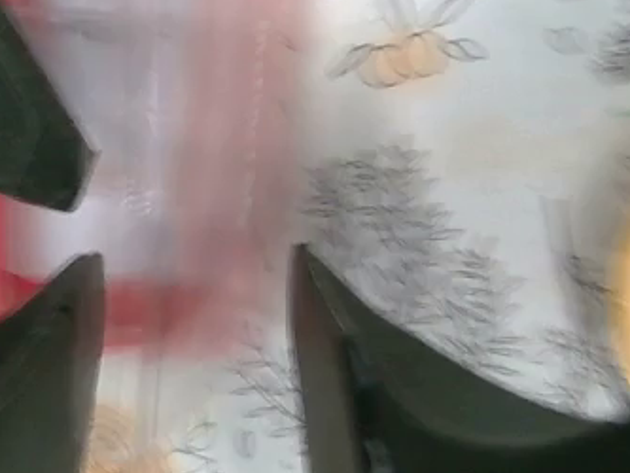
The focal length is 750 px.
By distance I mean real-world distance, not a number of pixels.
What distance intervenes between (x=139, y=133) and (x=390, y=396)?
0.123 m

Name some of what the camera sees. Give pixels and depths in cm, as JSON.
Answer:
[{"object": "container", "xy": [137, 70], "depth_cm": 17.9}]

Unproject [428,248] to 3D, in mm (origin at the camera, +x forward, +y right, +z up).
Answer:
(168, 24, -2)

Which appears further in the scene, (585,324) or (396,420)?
(585,324)

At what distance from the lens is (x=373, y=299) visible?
0.578 feet

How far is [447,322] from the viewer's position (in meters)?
0.172

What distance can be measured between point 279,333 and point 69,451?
0.096 metres

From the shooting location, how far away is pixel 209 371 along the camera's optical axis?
196 millimetres

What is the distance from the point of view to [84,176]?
0.408 feet

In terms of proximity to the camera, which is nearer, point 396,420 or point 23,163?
point 396,420

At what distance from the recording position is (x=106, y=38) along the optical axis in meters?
0.173

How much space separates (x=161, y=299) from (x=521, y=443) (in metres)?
0.156

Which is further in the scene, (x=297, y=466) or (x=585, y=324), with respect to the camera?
(x=297, y=466)

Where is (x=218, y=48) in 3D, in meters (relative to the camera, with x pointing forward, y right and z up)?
(0.172, -0.023, 0.045)

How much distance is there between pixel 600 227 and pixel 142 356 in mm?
116

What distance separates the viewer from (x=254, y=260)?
0.184 meters

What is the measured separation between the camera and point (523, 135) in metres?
0.156

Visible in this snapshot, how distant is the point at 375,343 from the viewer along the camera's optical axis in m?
0.100
